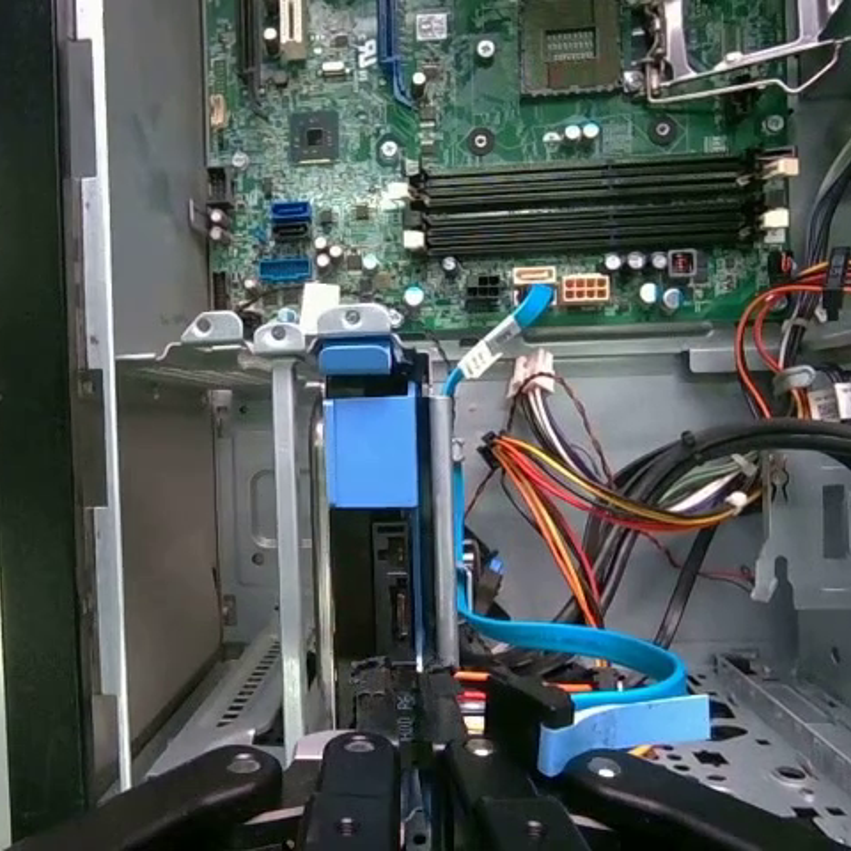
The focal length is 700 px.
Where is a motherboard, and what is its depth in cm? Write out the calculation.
Pixel: (440, 158)
Edge pixels: (210, 167), (786, 167)
Size in the image = 786 - 210 = 576 px
Actual size ≈ 23.6 cm
Distance from the camera = focal length * actual size / size in the image = 700 * 23.6 / 576 = 28.7 cm
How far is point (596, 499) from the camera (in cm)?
25.0
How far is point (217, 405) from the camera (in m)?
0.327
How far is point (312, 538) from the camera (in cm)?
17.4
